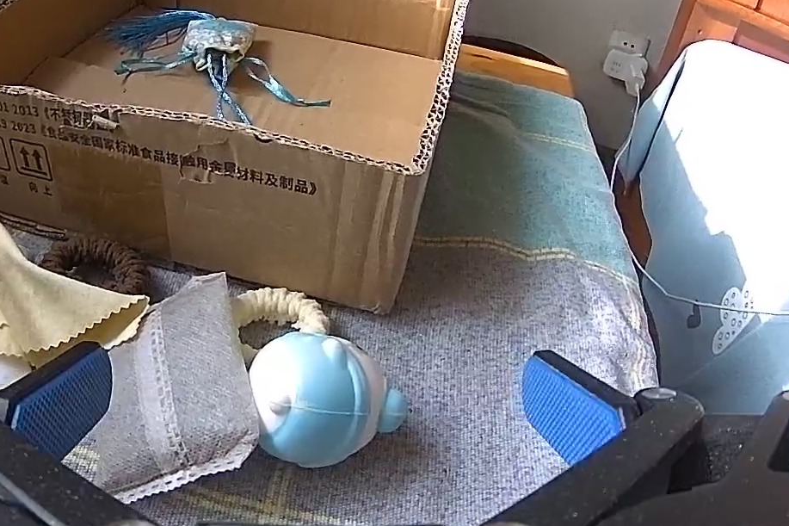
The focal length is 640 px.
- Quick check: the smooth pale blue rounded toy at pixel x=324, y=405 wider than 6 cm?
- no
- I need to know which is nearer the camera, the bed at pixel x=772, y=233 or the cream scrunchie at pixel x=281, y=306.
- Should be the cream scrunchie.
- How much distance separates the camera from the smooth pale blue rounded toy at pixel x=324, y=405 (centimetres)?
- Somewhere near 19.1 cm.
